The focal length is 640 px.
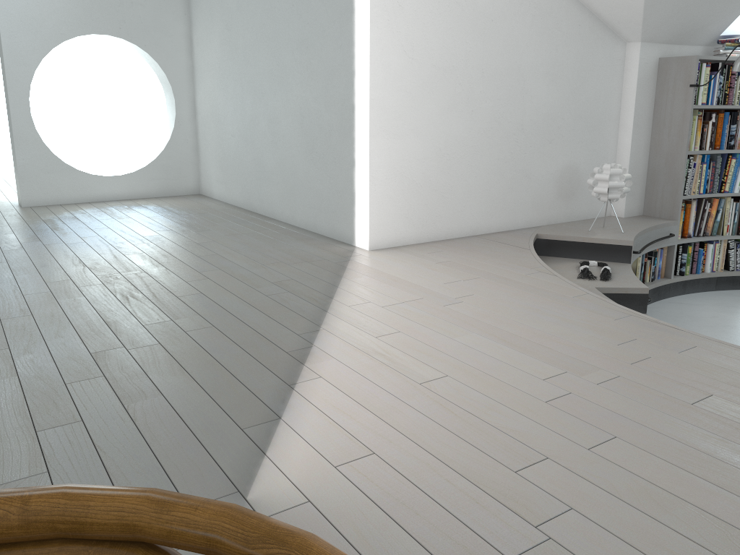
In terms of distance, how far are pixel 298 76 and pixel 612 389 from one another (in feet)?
11.5

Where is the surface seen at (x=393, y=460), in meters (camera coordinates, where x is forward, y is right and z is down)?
(1.78, 0.07, 0.56)

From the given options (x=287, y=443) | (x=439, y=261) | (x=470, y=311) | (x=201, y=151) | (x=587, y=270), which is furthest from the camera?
(x=201, y=151)

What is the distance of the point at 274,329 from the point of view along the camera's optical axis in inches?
111

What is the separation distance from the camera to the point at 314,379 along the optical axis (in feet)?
7.55

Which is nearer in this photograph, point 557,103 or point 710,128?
point 557,103

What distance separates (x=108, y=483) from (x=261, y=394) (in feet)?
2.00

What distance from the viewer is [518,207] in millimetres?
5069

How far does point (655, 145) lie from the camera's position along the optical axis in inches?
221

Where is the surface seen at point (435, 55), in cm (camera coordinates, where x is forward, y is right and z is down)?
(433, 44, -137)

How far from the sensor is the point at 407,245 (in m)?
4.51

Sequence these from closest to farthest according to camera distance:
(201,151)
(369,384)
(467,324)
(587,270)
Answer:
1. (369,384)
2. (467,324)
3. (587,270)
4. (201,151)

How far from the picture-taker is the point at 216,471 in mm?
1725

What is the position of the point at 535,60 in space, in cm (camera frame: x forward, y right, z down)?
(486, 126, -150)

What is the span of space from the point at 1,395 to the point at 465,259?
2.73m

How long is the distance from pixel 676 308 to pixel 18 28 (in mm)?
6300

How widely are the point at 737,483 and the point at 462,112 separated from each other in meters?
3.33

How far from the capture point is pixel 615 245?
4.74m

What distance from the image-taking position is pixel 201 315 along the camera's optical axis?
2999 millimetres

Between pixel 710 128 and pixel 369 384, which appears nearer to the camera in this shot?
pixel 369 384

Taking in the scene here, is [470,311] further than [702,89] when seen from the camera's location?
No

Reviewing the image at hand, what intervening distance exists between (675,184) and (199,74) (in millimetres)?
4687

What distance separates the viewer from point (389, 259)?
4107 mm
